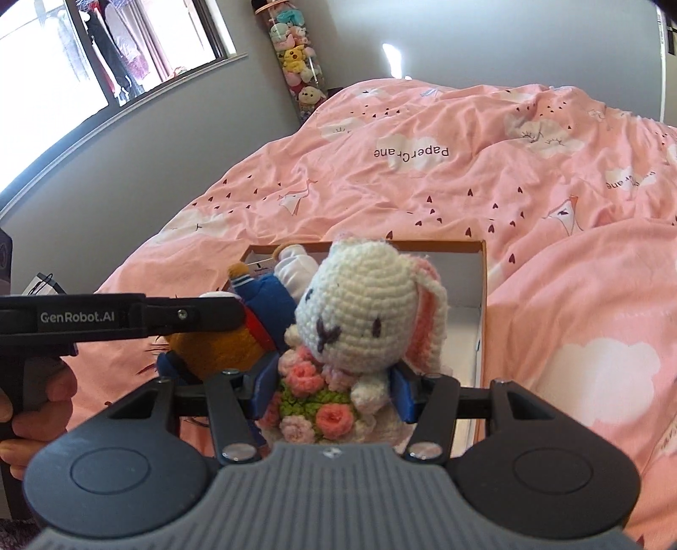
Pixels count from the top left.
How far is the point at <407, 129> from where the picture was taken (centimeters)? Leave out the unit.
67

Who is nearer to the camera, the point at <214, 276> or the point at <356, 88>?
point at <214, 276>

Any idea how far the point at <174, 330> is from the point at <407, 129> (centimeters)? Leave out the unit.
70

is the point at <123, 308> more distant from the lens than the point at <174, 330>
no

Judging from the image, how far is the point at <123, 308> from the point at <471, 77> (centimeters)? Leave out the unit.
217

